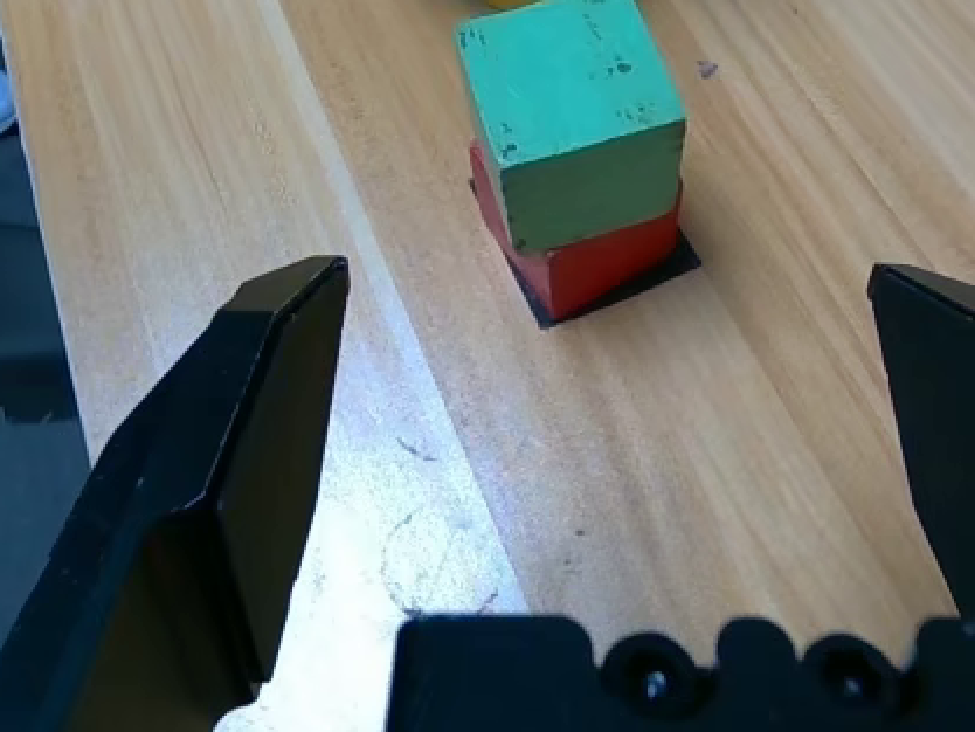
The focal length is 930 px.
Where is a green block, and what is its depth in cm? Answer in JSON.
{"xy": [578, 113], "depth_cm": 19.5}
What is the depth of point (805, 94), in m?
0.282
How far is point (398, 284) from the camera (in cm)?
25.7
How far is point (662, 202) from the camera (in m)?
0.216
